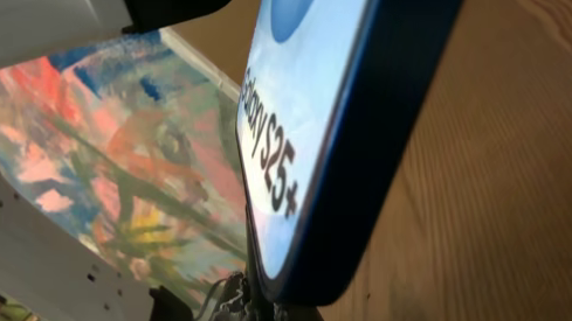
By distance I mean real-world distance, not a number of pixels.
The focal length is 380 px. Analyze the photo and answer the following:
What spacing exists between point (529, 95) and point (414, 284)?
0.22 metres

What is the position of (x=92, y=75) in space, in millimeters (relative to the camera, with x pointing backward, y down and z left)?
(-881, -207, 469)

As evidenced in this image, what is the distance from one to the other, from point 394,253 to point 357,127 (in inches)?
14.89

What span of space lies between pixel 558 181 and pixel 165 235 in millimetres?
1155

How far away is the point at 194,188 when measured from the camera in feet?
3.57

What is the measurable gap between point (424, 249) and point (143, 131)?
2.641 ft

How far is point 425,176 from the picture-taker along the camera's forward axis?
1.415 feet

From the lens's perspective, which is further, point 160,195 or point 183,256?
point 183,256

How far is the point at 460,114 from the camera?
0.45 metres

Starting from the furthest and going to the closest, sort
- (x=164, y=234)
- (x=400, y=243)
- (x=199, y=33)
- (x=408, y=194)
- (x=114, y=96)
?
(x=164, y=234) → (x=114, y=96) → (x=199, y=33) → (x=408, y=194) → (x=400, y=243)

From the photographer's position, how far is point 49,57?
2.840 feet

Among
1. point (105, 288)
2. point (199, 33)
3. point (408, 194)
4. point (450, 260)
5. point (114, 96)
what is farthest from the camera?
point (114, 96)

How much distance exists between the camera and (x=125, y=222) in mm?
1244

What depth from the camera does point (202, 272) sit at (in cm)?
136.7

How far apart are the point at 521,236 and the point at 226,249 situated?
1045mm

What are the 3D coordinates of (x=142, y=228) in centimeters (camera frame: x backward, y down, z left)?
(-125.0, 23.1, 49.0)

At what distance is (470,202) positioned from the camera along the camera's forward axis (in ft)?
1.20

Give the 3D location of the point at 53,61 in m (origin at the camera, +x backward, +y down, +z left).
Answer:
(-0.871, -0.242, 0.565)

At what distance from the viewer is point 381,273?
0.39 metres

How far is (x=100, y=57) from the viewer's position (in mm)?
848

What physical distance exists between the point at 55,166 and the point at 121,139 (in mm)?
294

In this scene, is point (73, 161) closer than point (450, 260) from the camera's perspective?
No

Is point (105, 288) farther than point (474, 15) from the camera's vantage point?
No
